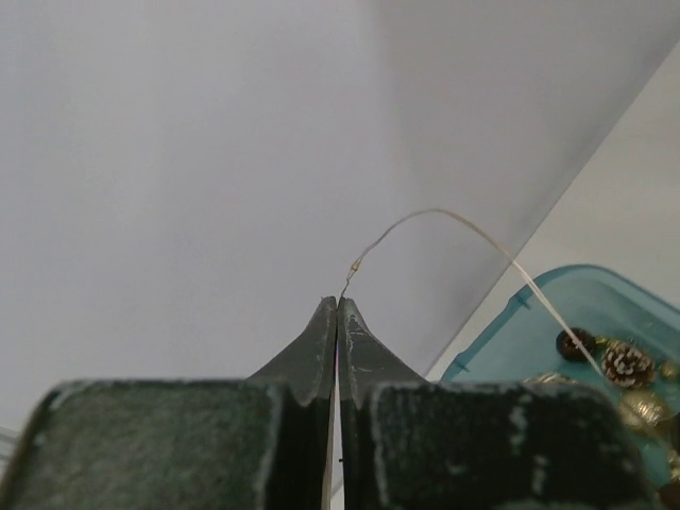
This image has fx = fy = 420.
Tell me how far into the scene the spot at pixel 303,292 sits, measured from the camera. In cm, please. Use a full sentence. The estimated depth of the spot at pixel 303,292 from the camera is 57.7 centimetres.
Tell me how far into the scene the spot at pixel 116,18 sits, measured from the camera. In cm, please. Use a full sentence. The estimated depth of the spot at pixel 116,18 from the camera is 43.8 centimetres.
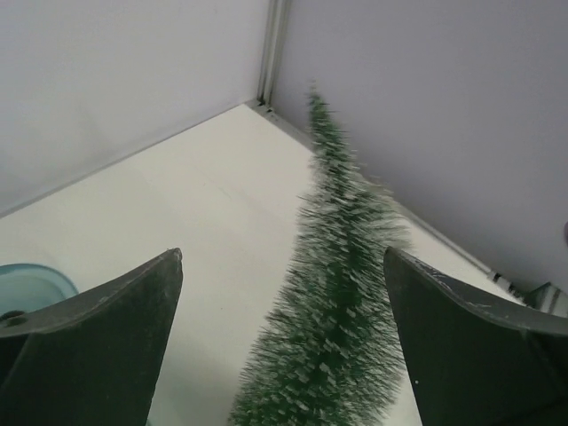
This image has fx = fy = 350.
Tell me how far into the scene the spot at pixel 161,386 sits, measured from the camera. In cm, please. Use a full sentence. The estimated depth of the spot at pixel 161,386 from the camera is 42.6 centimetres.
Tell me how far into the scene the spot at pixel 396,128 sits, measured from the camera. In cm, please. Use a full sentence. The estimated depth of the spot at pixel 396,128 from the camera is 68.6 centimetres.
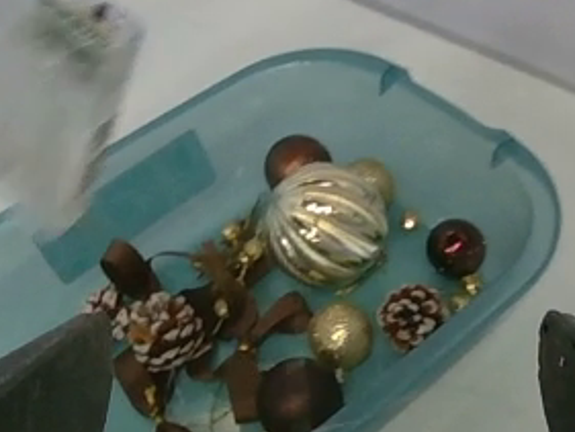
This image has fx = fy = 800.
Tell me how far into the scene the spot at pixel 205,13 sits, measured from the camera. In cm, please. Use a full sentence. The estimated depth of the spot at pixel 205,13 from the camera is 74.8 centimetres.
Tell me how far into the scene the spot at pixel 195,56 sits, measured from the camera. In cm, please. Use a full sentence. The estimated depth of the spot at pixel 195,56 from the camera is 70.5 centimetres.
